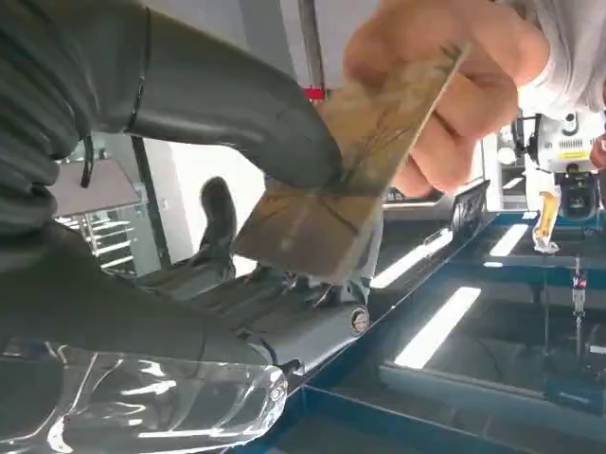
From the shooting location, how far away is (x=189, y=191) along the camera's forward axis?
10.042ft

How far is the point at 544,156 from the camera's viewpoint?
1677mm

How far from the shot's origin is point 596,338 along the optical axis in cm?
170.1

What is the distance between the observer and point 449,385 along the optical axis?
7.802 feet

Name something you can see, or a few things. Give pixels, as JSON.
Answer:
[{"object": "card", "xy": [351, 181]}]

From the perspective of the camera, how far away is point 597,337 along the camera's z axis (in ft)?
5.590
